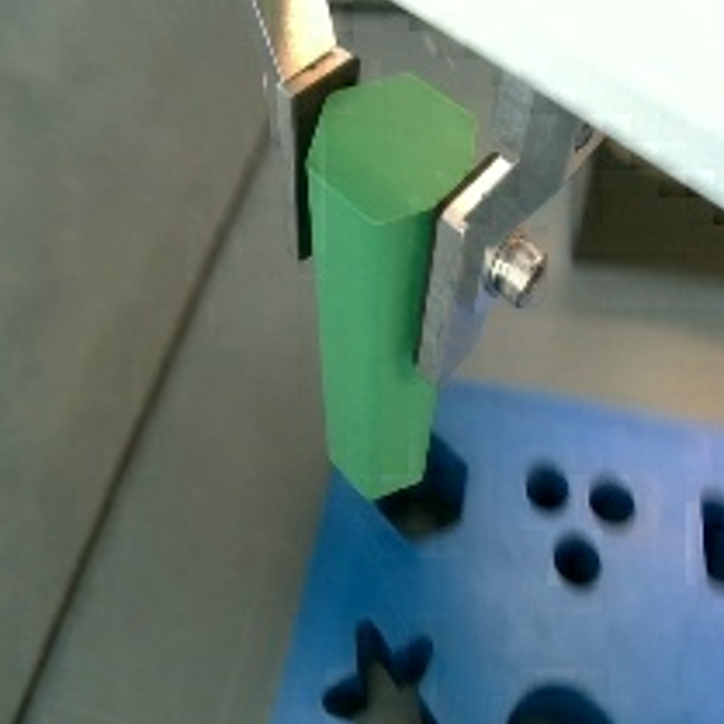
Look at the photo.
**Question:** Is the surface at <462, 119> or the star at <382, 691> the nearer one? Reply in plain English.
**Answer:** That's the surface at <462, 119>.

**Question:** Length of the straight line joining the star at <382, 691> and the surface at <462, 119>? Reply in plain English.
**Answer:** That's roughly 194 millimetres.

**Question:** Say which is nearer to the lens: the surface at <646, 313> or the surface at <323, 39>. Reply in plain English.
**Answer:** The surface at <323, 39> is closer.

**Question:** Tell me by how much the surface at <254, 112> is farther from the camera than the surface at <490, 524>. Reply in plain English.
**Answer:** 230 millimetres, approximately.

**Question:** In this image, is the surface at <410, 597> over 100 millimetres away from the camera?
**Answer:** yes

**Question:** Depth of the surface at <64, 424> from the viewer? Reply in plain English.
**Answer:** Its depth is about 300 millimetres.

